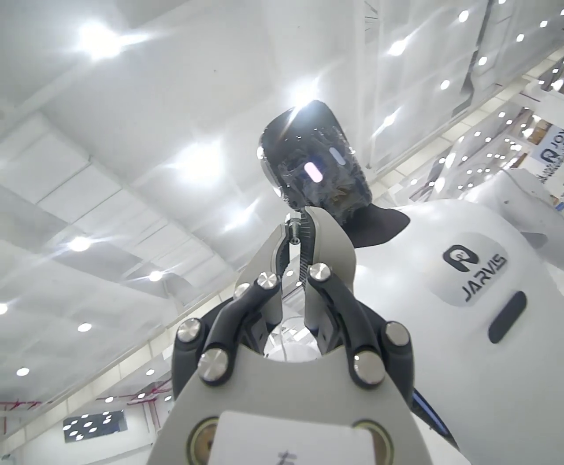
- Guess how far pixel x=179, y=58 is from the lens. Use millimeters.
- 2553mm
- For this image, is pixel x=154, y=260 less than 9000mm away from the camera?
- yes
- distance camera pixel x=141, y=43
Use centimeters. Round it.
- 233cm
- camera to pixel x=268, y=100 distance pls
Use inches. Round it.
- 128in
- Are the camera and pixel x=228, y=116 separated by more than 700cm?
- no
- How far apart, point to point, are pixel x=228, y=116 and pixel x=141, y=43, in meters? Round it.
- 1.32m
